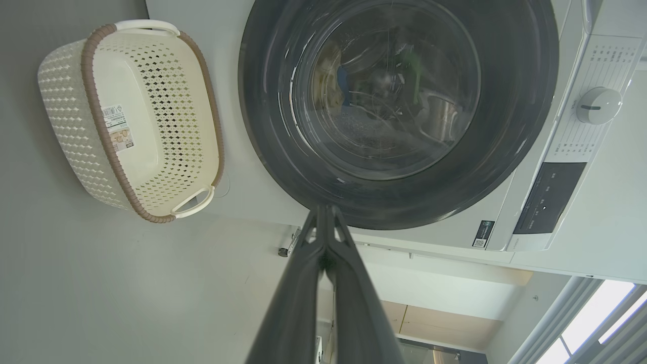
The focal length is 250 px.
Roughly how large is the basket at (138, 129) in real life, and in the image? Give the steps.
Real size ≈ 28.2 cm
Edge pixels: (107, 25), (166, 221)
Size in pixels = √((166 − 107)² + (221 − 25)²) = 205 px
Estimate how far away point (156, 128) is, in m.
0.512
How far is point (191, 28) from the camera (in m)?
0.443
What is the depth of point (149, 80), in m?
0.472
